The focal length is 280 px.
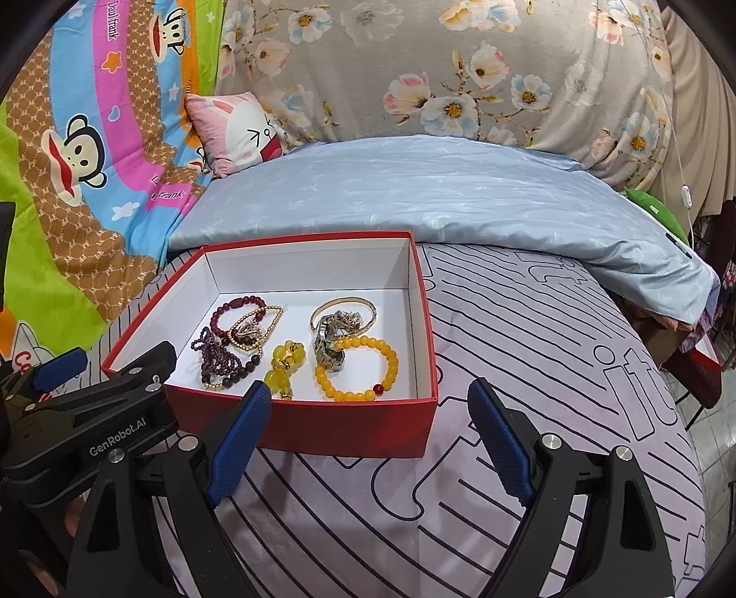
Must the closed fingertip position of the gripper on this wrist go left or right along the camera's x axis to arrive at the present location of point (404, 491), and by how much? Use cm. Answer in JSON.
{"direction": "right", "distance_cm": 1.9}

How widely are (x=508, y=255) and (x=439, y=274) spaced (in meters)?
0.115

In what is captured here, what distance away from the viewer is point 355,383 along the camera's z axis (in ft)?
0.676

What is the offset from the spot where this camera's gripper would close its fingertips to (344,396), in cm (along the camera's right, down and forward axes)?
(-1.9, 2.4, 6.3)

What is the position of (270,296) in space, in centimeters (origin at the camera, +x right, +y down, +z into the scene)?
(-10.9, -1.4, 30.0)

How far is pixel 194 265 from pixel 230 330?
89 millimetres

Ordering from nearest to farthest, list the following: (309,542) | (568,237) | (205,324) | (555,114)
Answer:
(309,542), (205,324), (568,237), (555,114)

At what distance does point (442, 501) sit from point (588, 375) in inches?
6.38

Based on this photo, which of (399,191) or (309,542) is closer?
(309,542)

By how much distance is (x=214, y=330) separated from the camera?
25.5 centimetres

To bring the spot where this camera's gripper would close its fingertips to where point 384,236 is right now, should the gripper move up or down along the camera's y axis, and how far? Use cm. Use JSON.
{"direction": "up", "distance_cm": 10.5}

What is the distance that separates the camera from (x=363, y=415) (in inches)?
4.88

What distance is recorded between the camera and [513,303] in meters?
0.266

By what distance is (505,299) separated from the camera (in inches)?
10.68

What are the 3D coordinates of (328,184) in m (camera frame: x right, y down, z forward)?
(-0.082, -0.249, 0.528)

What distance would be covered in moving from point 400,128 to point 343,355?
1045mm

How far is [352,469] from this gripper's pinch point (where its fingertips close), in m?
0.068

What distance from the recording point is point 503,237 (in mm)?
348

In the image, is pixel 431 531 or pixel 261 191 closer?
pixel 431 531

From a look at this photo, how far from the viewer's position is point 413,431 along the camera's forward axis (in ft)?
0.443

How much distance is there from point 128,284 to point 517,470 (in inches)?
21.76

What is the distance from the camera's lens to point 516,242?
349 millimetres

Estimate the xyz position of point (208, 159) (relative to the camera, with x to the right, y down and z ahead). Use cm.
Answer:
(-53.2, -49.3, 73.5)

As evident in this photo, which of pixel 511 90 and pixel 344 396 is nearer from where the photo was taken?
pixel 344 396

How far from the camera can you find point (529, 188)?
0.525 m

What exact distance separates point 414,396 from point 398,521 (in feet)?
0.293

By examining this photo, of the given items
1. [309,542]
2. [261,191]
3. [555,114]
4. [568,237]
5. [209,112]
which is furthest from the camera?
[555,114]
